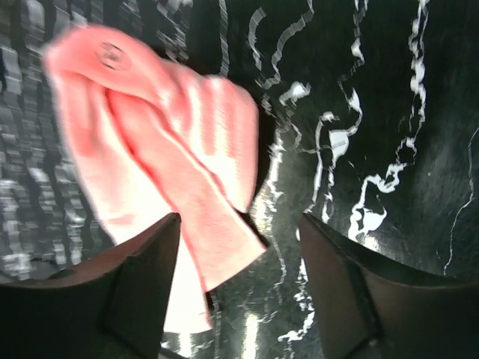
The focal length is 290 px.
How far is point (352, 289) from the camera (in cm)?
8.0
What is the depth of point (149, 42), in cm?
26.4
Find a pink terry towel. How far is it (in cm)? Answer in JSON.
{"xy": [160, 136], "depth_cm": 24.6}
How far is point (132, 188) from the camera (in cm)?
29.3
